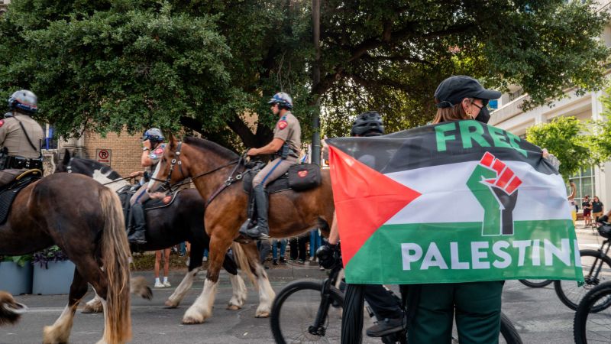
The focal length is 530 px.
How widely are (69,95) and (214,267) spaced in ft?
22.6

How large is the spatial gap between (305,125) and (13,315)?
9.94 metres

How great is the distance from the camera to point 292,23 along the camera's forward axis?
1341 centimetres

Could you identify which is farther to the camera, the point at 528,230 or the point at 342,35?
the point at 342,35

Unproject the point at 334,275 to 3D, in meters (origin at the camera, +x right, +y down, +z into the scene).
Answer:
(0.23, 0.83, 4.29)

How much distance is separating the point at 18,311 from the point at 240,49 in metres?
9.24

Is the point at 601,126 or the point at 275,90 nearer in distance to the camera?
the point at 275,90

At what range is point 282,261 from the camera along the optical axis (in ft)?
46.4

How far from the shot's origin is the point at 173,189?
27.7 feet

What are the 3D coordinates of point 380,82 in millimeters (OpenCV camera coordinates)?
(2486, -2965, 17672)

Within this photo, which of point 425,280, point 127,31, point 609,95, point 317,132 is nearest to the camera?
point 425,280

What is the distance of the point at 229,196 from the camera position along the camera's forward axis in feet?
24.7

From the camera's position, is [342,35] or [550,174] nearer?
[550,174]

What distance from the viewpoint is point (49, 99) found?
11984mm

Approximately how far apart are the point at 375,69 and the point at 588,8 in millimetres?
6244

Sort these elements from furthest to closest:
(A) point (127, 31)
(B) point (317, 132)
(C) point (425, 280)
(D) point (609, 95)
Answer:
(D) point (609, 95)
(B) point (317, 132)
(A) point (127, 31)
(C) point (425, 280)

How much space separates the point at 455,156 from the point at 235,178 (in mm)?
5222

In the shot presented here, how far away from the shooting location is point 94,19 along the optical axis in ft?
37.1

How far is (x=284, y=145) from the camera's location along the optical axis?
24.8 ft

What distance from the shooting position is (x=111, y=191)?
561 centimetres

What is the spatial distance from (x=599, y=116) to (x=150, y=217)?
33.8 m

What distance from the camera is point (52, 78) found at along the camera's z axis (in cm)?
1162

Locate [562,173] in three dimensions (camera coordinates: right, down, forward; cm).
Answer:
(1534, 7, 3192)
